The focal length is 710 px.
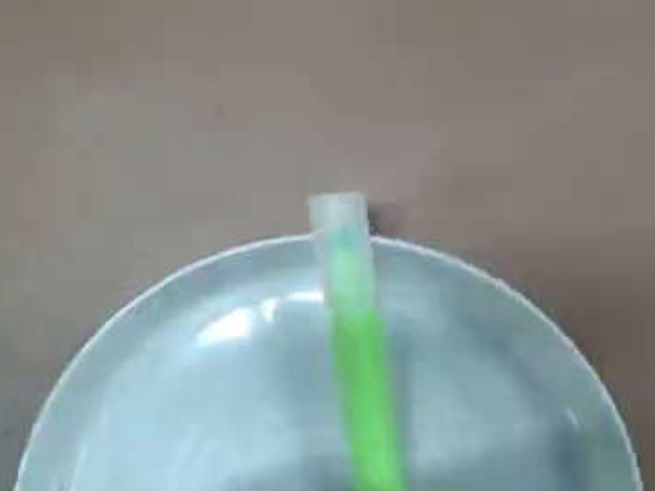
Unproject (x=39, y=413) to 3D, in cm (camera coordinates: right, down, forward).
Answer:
(-8.2, 4.8, 20.6)

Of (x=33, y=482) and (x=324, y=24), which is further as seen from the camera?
(x=324, y=24)

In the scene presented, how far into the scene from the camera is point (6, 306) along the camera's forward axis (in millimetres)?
228

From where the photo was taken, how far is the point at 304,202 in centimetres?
22.5

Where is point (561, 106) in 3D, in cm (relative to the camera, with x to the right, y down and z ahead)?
(7.4, -4.4, 22.2)

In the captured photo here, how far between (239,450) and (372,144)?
10.3cm

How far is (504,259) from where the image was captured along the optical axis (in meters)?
0.220

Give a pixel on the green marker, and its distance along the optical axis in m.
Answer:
(366,417), 0.205 m

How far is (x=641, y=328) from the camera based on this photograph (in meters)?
0.215

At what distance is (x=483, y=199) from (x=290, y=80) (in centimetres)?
7.1

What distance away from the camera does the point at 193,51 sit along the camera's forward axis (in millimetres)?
230

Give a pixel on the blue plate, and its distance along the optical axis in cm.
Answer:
(326, 471), 21.3 cm

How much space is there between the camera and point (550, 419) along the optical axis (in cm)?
20.5

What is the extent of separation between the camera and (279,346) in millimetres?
216

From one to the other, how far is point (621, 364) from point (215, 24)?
0.167 metres

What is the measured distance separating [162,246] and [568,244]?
0.128 m

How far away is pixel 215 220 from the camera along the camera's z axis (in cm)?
22.6
